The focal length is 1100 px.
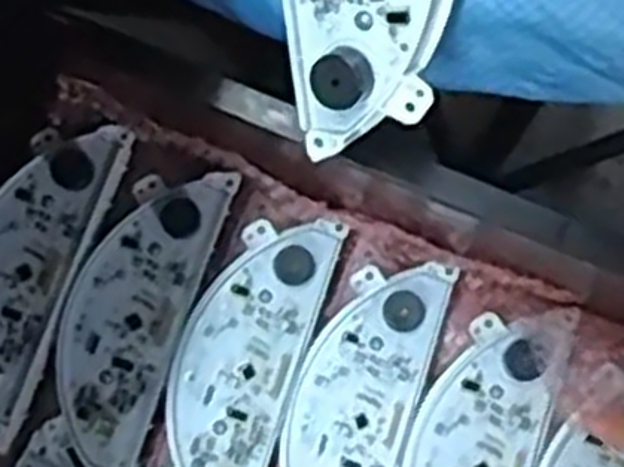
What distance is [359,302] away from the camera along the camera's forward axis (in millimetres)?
597

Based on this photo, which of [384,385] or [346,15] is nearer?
[346,15]

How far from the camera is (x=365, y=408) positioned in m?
0.588

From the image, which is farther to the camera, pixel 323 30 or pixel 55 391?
pixel 55 391

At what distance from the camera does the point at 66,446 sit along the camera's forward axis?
59.1 centimetres

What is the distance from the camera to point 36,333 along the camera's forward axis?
59.5 cm

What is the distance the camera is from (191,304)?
601 mm

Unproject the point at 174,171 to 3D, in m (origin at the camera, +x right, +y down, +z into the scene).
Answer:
(-0.076, -0.034, 0.610)

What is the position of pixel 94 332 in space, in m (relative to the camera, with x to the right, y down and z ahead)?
(-0.117, 0.053, 0.597)

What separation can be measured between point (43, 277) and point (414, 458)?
0.724 feet

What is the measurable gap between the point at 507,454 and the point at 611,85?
0.226 m

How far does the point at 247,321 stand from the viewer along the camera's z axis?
597 millimetres

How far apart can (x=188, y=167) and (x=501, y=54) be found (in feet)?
0.758

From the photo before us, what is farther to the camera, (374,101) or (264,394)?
(264,394)

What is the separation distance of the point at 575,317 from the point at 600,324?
0.015m

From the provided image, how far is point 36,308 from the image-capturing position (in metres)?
0.596

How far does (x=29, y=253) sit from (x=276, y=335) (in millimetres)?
142

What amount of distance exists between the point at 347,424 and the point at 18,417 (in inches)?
6.93

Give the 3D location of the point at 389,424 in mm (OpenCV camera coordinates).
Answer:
(41, 100, 587)

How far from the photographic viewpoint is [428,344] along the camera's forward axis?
593 millimetres

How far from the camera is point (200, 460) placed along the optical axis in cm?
58.9
